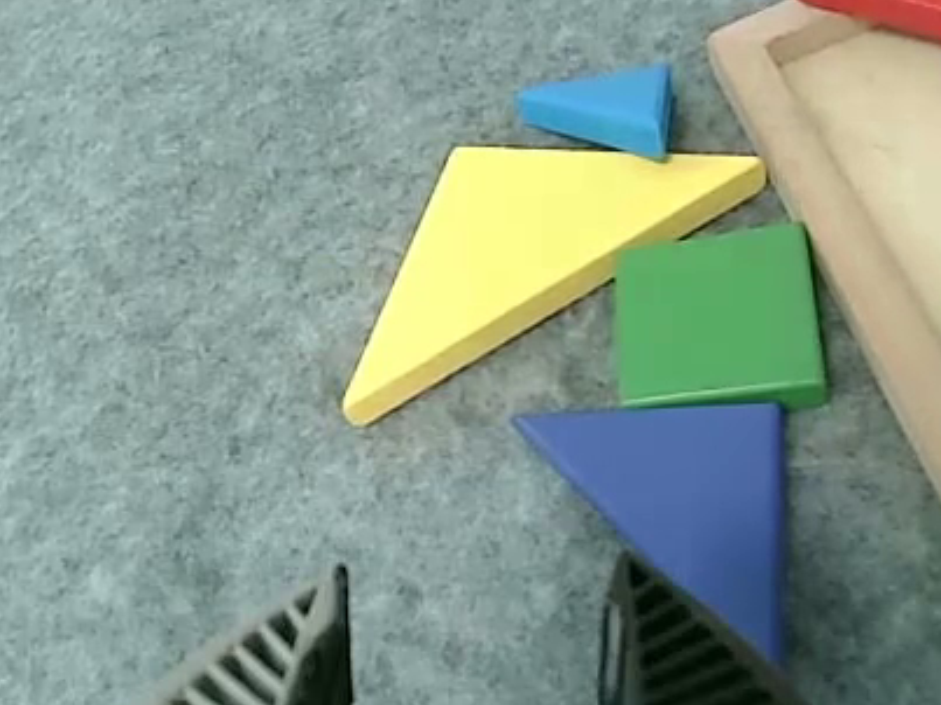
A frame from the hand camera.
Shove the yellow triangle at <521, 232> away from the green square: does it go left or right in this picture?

Left.

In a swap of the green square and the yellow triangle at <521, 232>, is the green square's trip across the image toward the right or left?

Left.

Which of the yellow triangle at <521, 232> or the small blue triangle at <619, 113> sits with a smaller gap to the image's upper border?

The small blue triangle.

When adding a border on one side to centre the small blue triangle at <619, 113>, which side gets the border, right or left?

Right.

